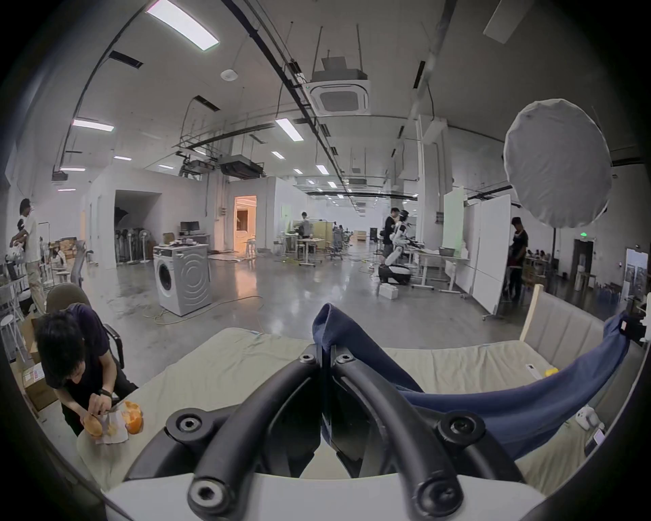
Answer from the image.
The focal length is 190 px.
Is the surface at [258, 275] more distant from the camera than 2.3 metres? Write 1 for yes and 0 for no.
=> 1
